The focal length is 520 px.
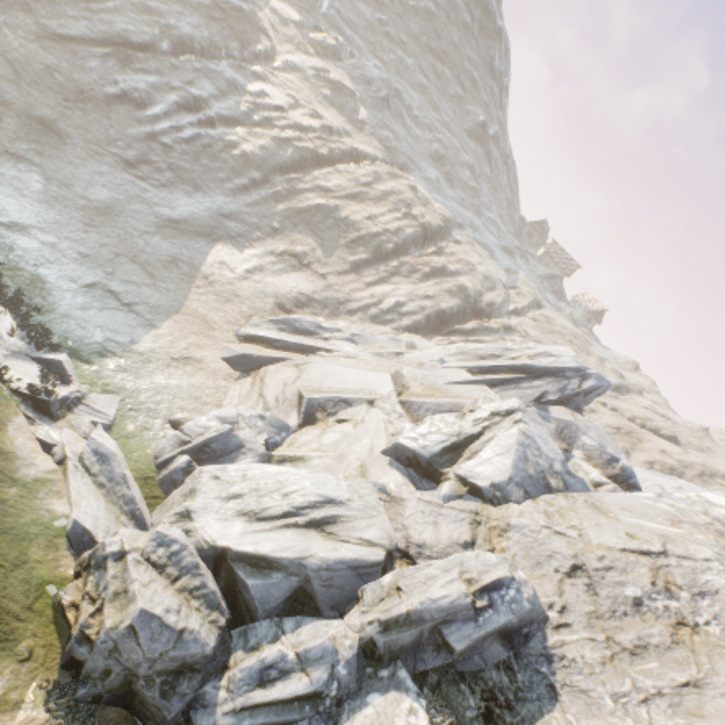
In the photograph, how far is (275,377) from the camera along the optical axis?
23618 millimetres

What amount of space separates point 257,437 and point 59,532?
26.2 ft

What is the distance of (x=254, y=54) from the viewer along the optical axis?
45483mm

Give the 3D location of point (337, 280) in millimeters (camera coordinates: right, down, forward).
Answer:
(-1746, -5121, 34701)

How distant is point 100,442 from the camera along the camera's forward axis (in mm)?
14816

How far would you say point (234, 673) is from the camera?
34.1ft

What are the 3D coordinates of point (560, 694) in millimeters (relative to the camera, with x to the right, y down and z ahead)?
(4220, 7146, 10901)

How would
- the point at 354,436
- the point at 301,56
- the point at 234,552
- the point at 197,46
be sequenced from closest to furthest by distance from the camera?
the point at 234,552
the point at 354,436
the point at 197,46
the point at 301,56

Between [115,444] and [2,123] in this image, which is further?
[2,123]

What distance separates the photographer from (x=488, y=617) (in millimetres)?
11333

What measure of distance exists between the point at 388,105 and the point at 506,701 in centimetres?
6075

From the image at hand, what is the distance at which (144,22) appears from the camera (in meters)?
36.4

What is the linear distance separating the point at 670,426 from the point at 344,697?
40.4 m

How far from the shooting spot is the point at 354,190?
41.9 meters

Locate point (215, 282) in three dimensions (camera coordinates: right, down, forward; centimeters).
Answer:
(-804, -421, 2828)

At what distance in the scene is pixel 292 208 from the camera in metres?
36.4

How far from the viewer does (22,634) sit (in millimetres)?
9352

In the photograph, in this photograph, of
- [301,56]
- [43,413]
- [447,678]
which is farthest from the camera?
[301,56]

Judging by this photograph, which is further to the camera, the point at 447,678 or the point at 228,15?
the point at 228,15

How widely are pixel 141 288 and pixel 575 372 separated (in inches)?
790

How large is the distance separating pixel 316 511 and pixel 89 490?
20.9 ft

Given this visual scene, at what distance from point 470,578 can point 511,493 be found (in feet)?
15.7
